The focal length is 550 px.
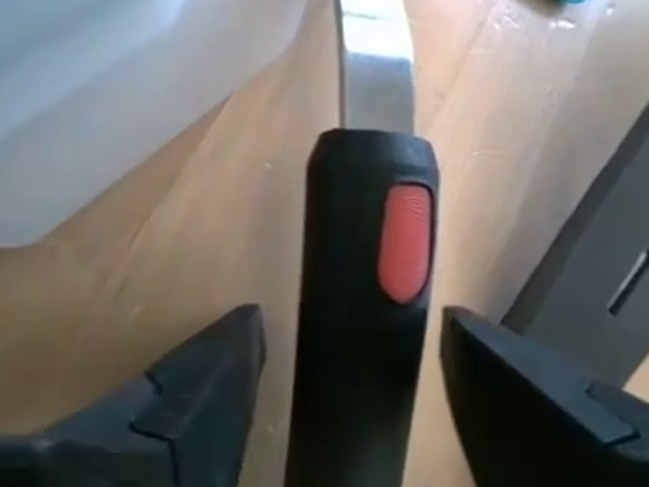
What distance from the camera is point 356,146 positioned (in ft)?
0.27

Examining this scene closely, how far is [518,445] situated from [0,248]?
0.08 m

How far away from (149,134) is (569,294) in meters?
0.11

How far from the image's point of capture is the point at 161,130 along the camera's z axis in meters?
0.09

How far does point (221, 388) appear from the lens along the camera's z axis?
7.5 centimetres

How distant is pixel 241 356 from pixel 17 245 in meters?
0.04

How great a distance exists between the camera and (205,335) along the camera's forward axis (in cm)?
8.8

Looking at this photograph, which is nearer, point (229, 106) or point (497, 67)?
point (229, 106)

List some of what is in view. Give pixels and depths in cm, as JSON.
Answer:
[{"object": "white spatula", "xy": [0, 58], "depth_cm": 7.0}]

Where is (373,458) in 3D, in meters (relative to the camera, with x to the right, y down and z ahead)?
(0.008, 0.035, 0.091)

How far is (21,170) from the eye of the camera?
73mm

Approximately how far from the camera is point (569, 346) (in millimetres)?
151

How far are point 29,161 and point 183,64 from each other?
0.096ft

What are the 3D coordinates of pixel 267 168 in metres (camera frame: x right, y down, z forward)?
(-0.011, -0.014, 0.101)

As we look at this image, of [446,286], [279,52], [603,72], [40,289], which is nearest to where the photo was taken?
[40,289]

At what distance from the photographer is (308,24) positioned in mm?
106

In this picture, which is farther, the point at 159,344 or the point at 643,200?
the point at 643,200

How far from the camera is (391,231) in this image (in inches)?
3.30
